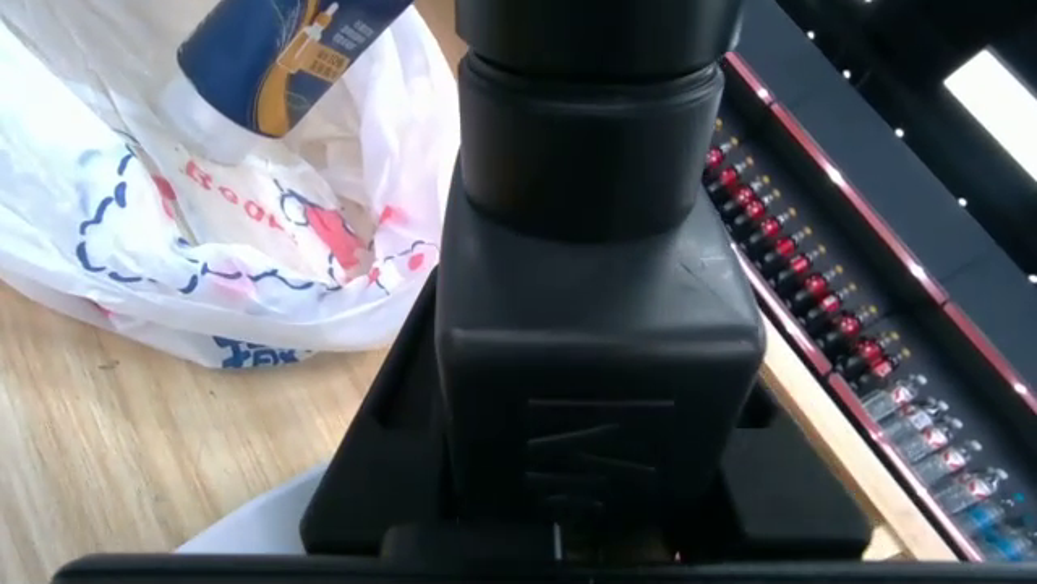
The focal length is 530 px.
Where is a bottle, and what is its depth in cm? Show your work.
Pixel: (948, 461)
Edges: (918, 477), (980, 444)
Size in pixels = √((980 - 918)² + (477 - 444)²) = 70 px
Physical size ≈ 19.5 cm
Distance = focal length × physical size / size in pixels = 530 × 19.5 / 70 = 147.6 cm
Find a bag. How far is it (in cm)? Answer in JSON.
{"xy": [261, 257], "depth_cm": 16.5}
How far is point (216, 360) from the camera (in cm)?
17.4
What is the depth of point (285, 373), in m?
0.205
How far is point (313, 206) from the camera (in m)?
0.305
